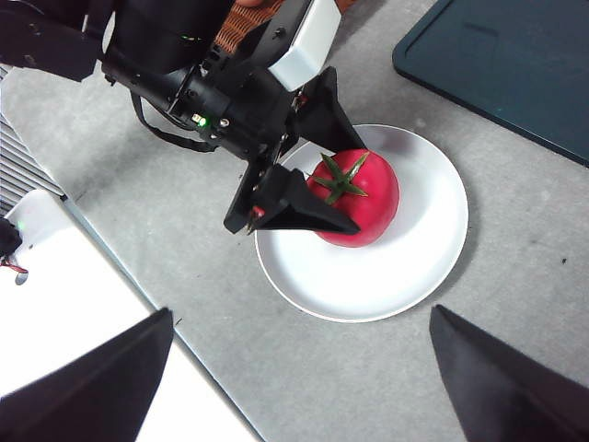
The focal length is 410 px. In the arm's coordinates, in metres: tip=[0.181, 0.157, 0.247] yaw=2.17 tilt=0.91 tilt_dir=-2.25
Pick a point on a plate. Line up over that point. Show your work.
Plate: pixel (371, 283)
Where the gripper would land: (404, 394)
Offset right in the image ≈ -0.016 m
Offset up in the image ≈ 0.086 m
Image right, in the arm's axes = (cos(yaw), sin(yaw)) = (cos(2.17), sin(2.17)) = (-0.564, 0.826)
Image up, in the arm's axes = (-sin(yaw), cos(yaw)) = (-0.826, -0.564)
Move = offset right · image right + offset up · image up = -0.016 · (-0.564, 0.826) + 0.086 · (-0.826, -0.564) = (-0.062, -0.062) m
New position = tip + move = (0.181, 0.157) + (-0.062, -0.062) = (0.119, 0.095) m
Distance to move = √((-0.062)² + (-0.062)²) = 0.088 m
Lined up before moving (within 0.02 m)? 0.088 ≥ 0.02, so no
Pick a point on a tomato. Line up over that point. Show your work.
Tomato: pixel (354, 180)
Where the gripper would land: (404, 394)
Offset right in the image ≈ -0.012 m
Offset up in the image ≈ 0.146 m
Image right, in the arm's axes = (cos(yaw), sin(yaw)) = (cos(2.17), sin(2.17)) = (-0.564, 0.826)
Image up, in the arm's axes = (-sin(yaw), cos(yaw)) = (-0.826, -0.564)
Move = offset right · image right + offset up · image up = -0.012 · (-0.564, 0.826) + 0.146 · (-0.826, -0.564) = (-0.114, -0.092) m
New position = tip + move = (0.181, 0.157) + (-0.114, -0.092) = (0.067, 0.065) m
Distance to move = √((-0.114)² + (-0.092)²) = 0.146 m
Lined up before moving (within 0.02 m)? 0.146 ≥ 0.02, so no
